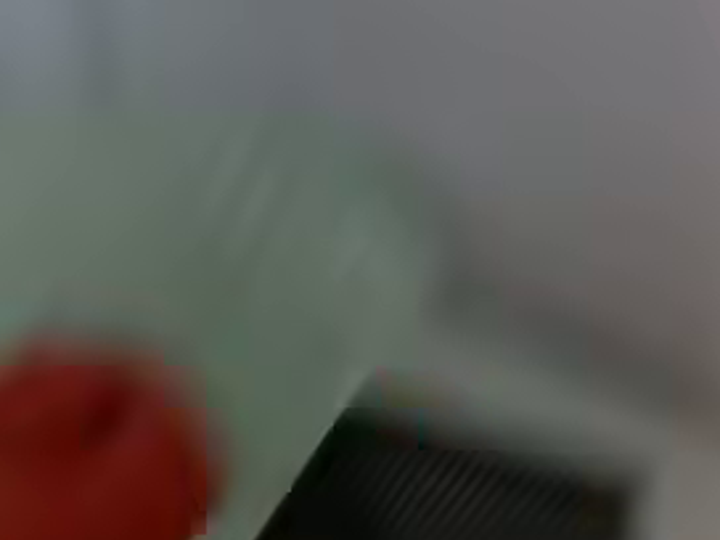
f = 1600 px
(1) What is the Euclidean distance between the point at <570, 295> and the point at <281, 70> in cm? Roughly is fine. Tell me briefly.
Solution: ~11 centimetres
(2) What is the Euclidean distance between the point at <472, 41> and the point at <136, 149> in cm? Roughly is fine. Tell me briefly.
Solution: ~12 centimetres
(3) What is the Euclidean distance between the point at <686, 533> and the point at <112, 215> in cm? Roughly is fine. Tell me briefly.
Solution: ~20 centimetres
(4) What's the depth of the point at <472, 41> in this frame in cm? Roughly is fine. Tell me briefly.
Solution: Its depth is about 45 centimetres.
